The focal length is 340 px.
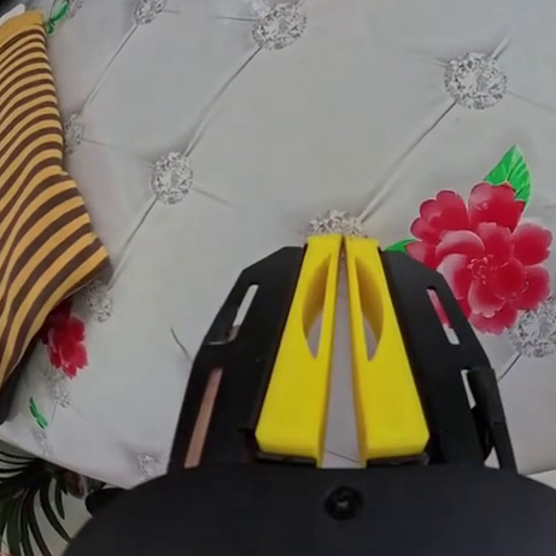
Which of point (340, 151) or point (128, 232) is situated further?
point (128, 232)

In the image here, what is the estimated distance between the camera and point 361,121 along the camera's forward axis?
0.566 ft

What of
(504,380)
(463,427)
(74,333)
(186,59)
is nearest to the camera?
(463,427)

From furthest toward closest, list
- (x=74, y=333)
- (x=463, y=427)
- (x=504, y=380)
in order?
(x=74, y=333), (x=504, y=380), (x=463, y=427)

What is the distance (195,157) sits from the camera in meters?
0.21

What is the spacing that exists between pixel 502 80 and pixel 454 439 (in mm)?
186

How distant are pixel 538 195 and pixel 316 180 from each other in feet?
0.42

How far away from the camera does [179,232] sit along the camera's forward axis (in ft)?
0.74

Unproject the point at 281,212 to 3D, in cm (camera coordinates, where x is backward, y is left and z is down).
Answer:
(-19.7, -0.2, -3.8)

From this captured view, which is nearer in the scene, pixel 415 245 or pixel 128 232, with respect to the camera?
pixel 415 245

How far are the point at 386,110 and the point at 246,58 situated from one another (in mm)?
99

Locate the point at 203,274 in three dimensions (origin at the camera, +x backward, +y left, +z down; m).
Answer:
(-0.223, 0.049, -0.002)

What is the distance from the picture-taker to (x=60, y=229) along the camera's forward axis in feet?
0.74

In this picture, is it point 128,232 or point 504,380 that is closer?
point 504,380

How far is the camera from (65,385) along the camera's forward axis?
0.30 meters

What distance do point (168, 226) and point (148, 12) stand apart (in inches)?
6.93

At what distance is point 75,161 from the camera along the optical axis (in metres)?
0.26

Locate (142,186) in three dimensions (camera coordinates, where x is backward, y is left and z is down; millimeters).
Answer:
(-232, 99, -63)

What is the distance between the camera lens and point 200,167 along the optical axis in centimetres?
21.3

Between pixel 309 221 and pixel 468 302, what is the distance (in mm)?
101

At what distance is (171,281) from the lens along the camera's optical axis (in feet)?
0.76

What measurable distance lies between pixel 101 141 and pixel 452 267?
26.9cm

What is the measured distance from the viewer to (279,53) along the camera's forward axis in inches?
7.19
